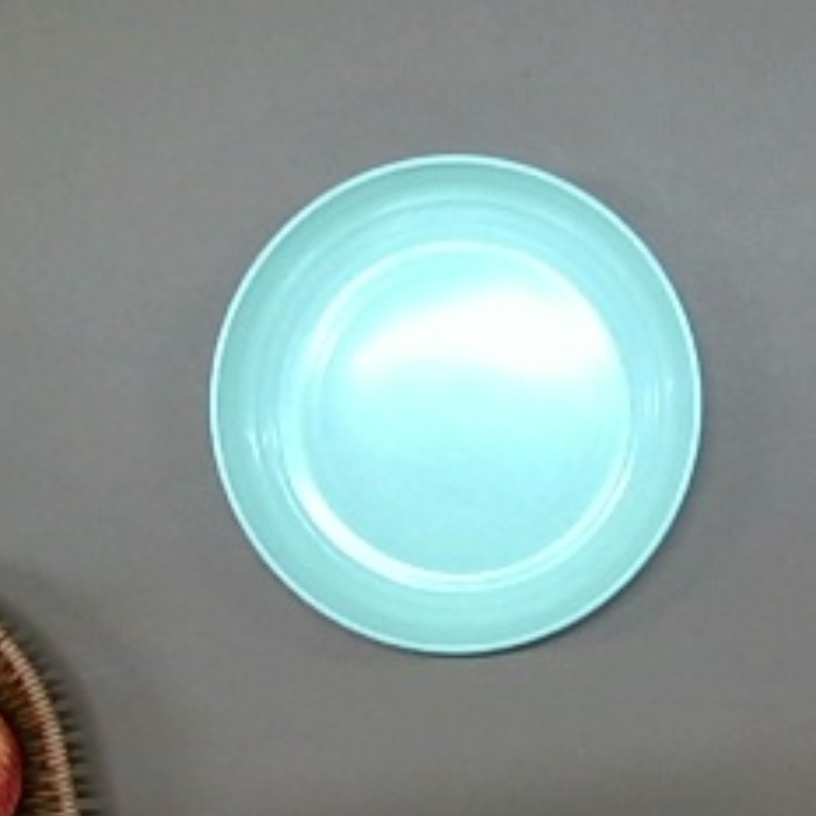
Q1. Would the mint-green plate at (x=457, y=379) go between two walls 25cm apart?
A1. Yep.

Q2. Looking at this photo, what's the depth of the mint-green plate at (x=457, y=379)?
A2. 22.0in.

